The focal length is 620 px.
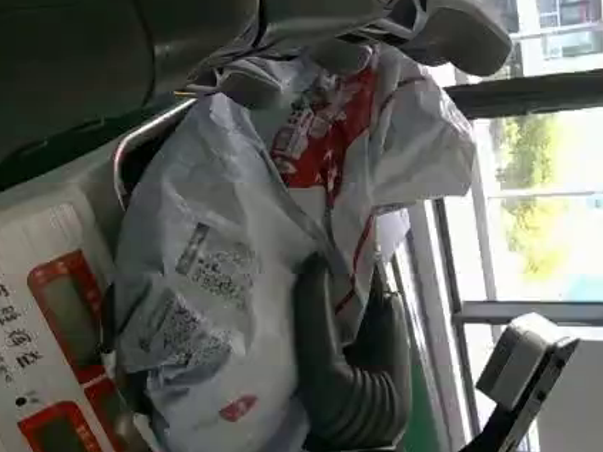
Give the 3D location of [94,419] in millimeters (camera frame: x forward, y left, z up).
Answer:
(387, 126, -119)

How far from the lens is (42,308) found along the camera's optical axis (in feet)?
1.183

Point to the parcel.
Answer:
[227,298]

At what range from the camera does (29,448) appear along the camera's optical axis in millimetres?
370

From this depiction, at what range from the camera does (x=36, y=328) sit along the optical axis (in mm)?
361

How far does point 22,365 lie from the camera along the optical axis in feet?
1.180

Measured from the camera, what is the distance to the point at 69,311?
0.369 meters

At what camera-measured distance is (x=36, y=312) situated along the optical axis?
1.180ft

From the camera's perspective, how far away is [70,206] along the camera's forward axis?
1.191ft

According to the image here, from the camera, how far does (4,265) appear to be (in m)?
0.349

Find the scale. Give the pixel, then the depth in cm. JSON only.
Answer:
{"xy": [27, 314], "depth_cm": 35.8}
